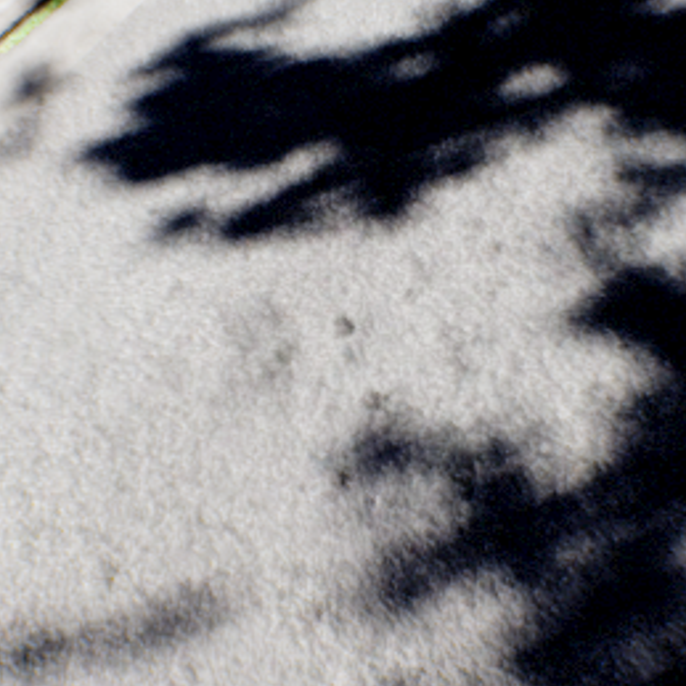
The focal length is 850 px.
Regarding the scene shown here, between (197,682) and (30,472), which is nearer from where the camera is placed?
(197,682)

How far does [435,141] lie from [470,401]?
0.89m

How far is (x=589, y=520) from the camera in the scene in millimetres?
1815

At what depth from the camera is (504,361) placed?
6.75 feet

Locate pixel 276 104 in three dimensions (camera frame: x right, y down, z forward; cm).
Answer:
(-21, -77, 271)

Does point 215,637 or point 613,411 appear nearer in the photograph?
point 215,637

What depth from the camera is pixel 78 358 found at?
2279 millimetres

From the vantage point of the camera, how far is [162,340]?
227 cm

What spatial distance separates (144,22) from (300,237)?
125cm

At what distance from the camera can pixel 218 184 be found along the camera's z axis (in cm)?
255

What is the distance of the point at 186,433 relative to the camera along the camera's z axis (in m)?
2.10

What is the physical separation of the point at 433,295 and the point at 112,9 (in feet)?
5.97

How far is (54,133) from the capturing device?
280 cm

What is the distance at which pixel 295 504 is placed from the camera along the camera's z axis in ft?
6.40

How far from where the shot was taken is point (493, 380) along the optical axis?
2.04 meters

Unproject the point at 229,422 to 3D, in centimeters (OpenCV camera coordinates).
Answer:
(-27, 19, 210)

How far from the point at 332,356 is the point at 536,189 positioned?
0.76m

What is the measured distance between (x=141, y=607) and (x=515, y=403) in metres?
0.95

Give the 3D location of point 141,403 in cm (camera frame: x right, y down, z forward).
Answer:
(-50, 15, 217)

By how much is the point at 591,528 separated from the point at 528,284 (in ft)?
2.17

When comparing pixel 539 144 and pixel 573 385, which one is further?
pixel 539 144

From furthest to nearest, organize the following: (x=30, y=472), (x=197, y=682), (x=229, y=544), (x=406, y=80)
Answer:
(x=406, y=80)
(x=30, y=472)
(x=229, y=544)
(x=197, y=682)

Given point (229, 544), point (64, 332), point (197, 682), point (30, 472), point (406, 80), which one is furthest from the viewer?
point (406, 80)
